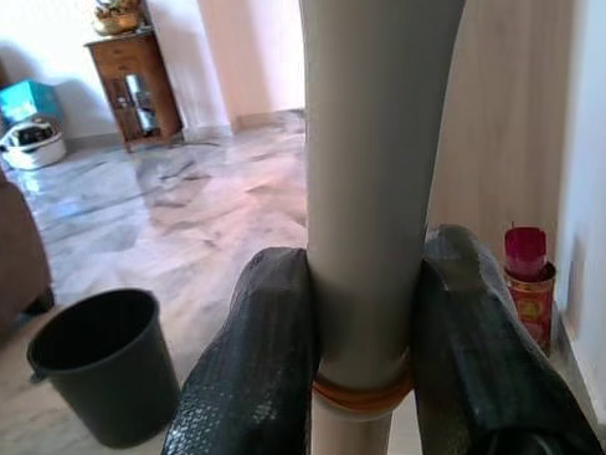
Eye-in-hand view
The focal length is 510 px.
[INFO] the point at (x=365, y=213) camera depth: 8 centimetres
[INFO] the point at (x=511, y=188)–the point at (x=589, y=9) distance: 38 centimetres
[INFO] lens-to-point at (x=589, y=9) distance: 83 centimetres
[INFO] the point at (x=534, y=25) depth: 92 centimetres
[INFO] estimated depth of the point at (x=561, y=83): 95 centimetres
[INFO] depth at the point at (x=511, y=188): 109 centimetres
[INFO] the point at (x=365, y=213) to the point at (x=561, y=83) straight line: 104 centimetres
